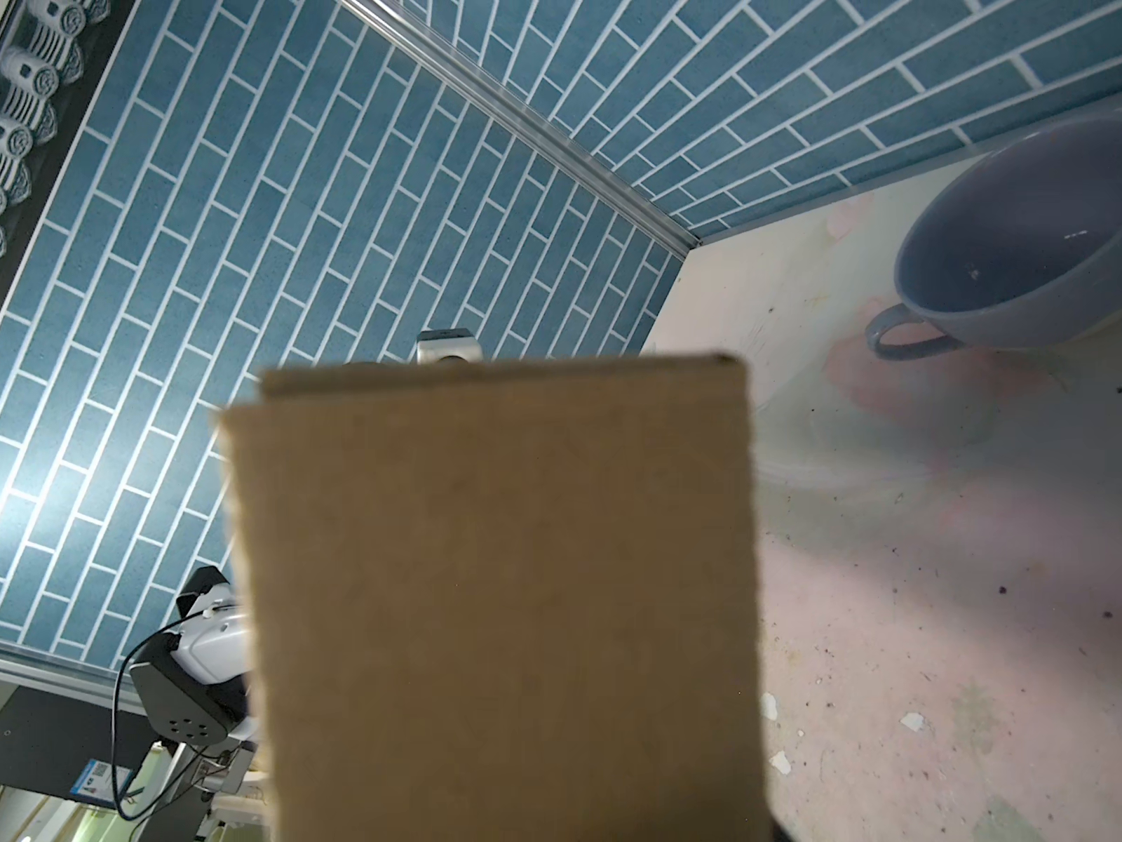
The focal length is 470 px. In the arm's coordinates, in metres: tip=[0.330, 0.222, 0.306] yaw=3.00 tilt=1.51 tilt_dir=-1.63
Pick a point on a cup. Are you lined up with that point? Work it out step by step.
Cup: at (1043, 241)
Going straight down, the gripper lands: right of the picture
Offset right in the picture ≈ 0.210 m, after correcting for the viewing angle (in raw pixels, the point is left of the landing spot)
Offset up in the picture ≈ 0.273 m
Picture right, in the arm's axes = (cos(yaw), sin(yaw)) = (cos(3.00), sin(3.00)) = (-0.990, 0.141)
Picture up, in the arm's axes = (-sin(yaw), cos(yaw)) = (-0.141, -0.990)
Move = offset right × picture right + offset up × picture up = 0.210 × (-0.990, 0.141) + 0.273 × (-0.141, -0.990) = (-0.246, -0.241) m
New position = tip + move = (0.330, 0.222) + (-0.246, -0.241) = (0.084, -0.019) m
Length of the move = √((-0.246)² + (-0.241)²) = 0.344 m
Lined up (within 0.02 m)? 0.344 ≥ 0.02, so no
